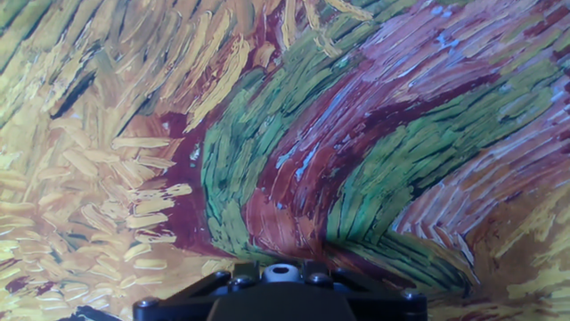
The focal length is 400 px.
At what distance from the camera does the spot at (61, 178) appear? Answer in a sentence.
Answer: I'd estimate 16.0in.
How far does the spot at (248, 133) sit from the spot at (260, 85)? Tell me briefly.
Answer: Straight line: 1.9in.
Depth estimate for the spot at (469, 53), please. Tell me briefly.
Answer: Looks like 15.6in.
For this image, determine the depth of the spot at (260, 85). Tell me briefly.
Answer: 15.8in from the camera.
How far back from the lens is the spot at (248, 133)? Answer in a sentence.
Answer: The depth is 16.0in.
